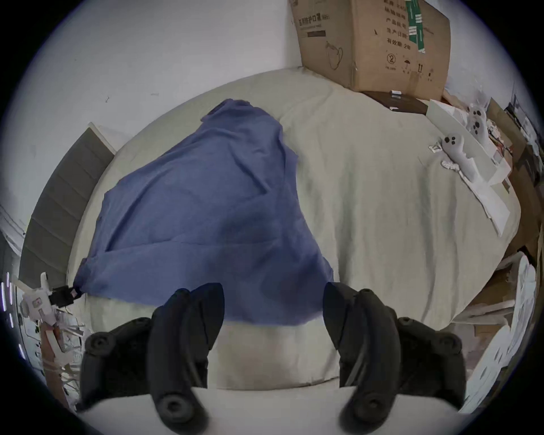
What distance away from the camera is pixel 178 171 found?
0.933 feet

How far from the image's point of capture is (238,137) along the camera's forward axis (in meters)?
0.288

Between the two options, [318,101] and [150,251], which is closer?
[150,251]

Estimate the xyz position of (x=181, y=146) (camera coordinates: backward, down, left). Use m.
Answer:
(-0.328, -0.174, 0.220)

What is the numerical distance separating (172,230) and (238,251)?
0.120 meters

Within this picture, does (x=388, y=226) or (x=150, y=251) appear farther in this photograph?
(x=150, y=251)

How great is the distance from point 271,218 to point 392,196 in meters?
0.170

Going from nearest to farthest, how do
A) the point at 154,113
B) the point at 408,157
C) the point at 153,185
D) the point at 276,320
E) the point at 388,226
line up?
the point at 276,320 → the point at 388,226 → the point at 408,157 → the point at 153,185 → the point at 154,113

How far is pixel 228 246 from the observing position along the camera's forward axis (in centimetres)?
21.0

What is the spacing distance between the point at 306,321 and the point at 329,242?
0.293ft

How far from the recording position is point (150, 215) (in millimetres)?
247

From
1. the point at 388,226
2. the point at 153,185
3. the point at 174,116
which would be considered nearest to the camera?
the point at 388,226

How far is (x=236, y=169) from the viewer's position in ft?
0.832

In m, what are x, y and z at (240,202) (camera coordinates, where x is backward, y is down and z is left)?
(-0.220, -0.021, 0.044)

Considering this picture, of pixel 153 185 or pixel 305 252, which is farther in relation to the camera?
pixel 153 185

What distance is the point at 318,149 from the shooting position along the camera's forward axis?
0.249 m

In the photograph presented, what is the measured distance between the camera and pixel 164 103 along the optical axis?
70.7 centimetres

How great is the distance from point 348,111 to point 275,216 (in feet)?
1.068

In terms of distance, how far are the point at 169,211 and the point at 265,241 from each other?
18.1cm

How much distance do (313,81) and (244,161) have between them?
51.3cm

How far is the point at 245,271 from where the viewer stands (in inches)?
7.44

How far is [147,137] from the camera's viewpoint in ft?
1.873

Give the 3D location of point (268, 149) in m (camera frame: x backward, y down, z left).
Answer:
(-0.255, -0.114, 0.005)
